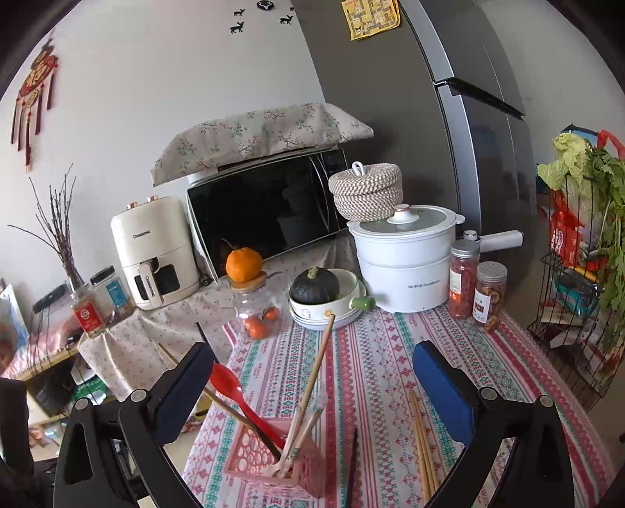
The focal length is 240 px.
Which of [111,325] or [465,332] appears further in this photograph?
[111,325]

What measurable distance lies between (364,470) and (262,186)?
23.56 inches

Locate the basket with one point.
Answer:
[273,465]

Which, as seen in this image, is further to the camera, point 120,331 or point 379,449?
point 120,331

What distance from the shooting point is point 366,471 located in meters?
0.21

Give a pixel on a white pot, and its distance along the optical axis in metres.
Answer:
[406,257], 0.397 metres

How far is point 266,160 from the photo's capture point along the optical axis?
0.55 meters

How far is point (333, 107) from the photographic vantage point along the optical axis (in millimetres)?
547

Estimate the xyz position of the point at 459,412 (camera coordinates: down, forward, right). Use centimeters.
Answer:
(4.7, 6.2, 5.0)

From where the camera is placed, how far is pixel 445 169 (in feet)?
1.75

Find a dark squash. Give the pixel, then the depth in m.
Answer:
(324,293), 0.464 m

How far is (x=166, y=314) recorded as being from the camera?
0.56m

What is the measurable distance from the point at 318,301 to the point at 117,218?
56.5cm

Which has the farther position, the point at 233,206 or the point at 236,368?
the point at 233,206

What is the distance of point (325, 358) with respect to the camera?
417mm

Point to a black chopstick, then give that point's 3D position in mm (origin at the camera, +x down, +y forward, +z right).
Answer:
(352,465), at (232, 224, 47)

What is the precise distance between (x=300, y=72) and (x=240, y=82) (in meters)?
0.26

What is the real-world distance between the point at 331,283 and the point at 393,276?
12.4cm

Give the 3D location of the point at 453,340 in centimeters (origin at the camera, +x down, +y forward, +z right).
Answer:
(11.5, 36.1, 24.4)

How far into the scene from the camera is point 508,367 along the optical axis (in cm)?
26.3

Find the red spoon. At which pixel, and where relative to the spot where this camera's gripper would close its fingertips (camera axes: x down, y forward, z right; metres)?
(234, 390), offset (0.080, 0.084, -0.082)

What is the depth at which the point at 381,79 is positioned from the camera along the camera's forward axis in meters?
0.54
